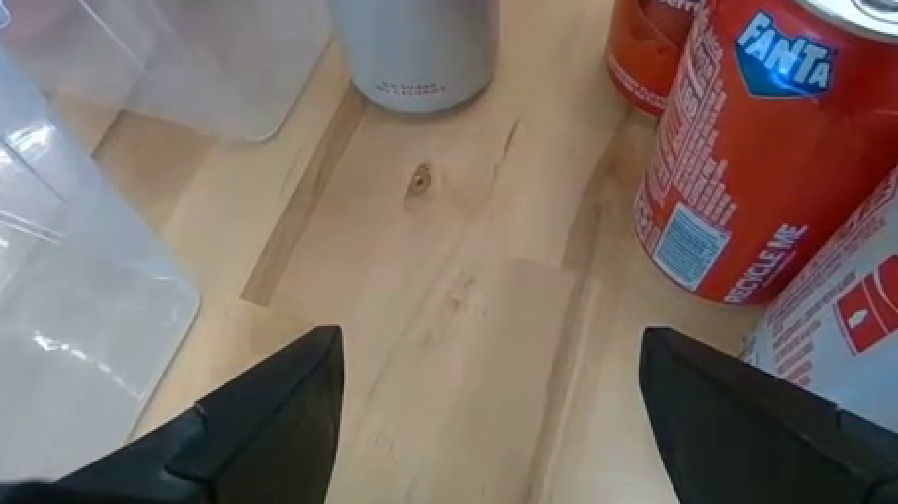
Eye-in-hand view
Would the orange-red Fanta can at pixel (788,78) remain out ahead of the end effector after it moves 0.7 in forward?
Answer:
yes
